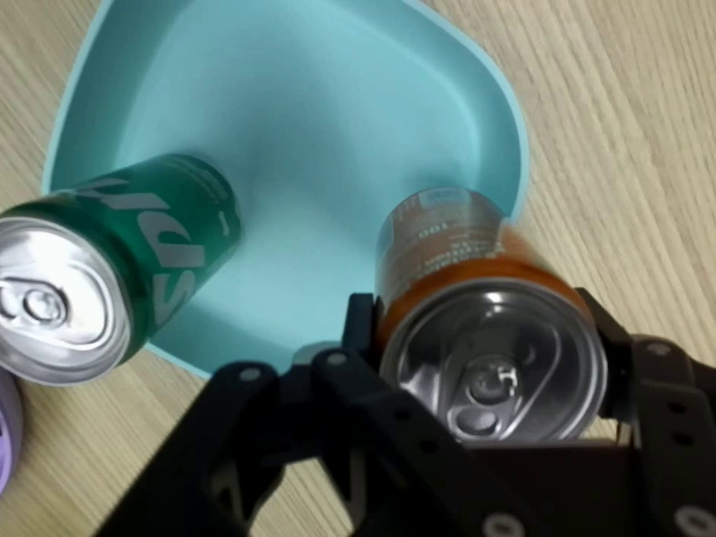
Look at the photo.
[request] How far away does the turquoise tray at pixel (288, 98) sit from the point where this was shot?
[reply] 9.5 in
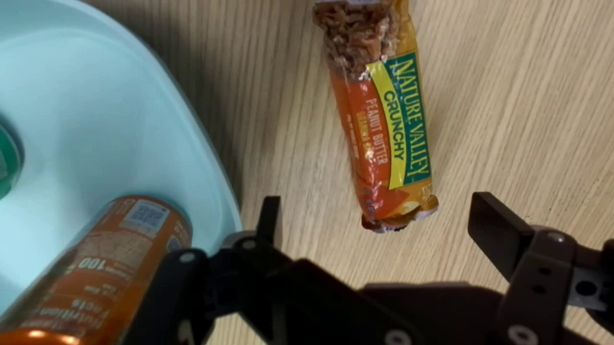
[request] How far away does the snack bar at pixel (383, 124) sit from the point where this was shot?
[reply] 6.8 in
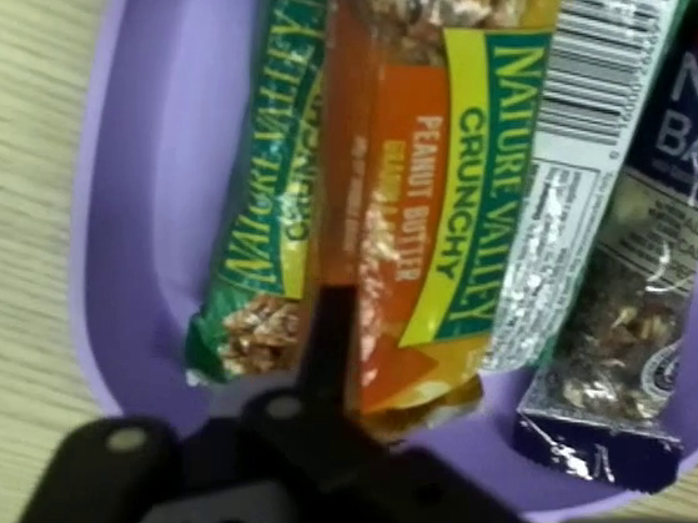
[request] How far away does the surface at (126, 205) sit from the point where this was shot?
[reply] 8.5 in
